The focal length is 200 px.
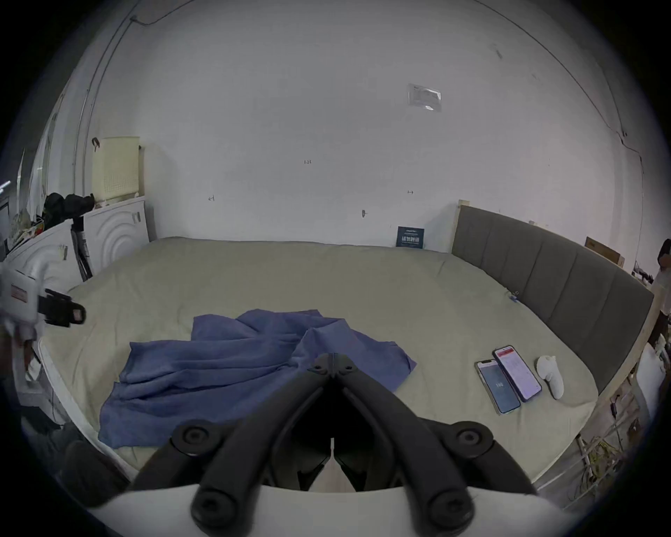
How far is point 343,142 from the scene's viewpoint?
97.0 centimetres

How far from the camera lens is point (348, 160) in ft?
3.316

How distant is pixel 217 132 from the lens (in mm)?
907

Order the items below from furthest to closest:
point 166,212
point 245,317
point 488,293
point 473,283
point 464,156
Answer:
1. point 166,212
2. point 464,156
3. point 473,283
4. point 488,293
5. point 245,317

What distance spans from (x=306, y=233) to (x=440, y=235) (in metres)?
0.858

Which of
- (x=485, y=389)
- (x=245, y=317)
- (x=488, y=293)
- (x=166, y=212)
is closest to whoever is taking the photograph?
(x=485, y=389)

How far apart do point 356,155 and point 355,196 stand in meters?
0.241

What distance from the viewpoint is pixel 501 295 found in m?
0.560

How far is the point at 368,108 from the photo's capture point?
2.891ft

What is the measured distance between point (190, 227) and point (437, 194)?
1.668 metres

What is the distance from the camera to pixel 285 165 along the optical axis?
3.348 feet

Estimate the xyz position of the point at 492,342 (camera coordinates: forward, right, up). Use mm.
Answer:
(390, 410, -191)

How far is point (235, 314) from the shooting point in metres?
0.465

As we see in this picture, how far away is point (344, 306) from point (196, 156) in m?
1.331

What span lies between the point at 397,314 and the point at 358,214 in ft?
2.501

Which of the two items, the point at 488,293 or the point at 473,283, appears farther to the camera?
the point at 473,283

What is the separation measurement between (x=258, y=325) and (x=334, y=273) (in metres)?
0.390

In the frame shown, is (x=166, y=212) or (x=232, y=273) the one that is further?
(x=166, y=212)

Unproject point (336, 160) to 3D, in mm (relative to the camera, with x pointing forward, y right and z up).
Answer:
(1012, 4, 607)

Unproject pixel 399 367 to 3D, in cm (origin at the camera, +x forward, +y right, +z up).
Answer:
(34.5, 12.5, -19.4)

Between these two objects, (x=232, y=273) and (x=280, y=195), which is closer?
(x=232, y=273)

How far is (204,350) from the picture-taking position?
11.84 inches

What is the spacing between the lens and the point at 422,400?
0.283 meters
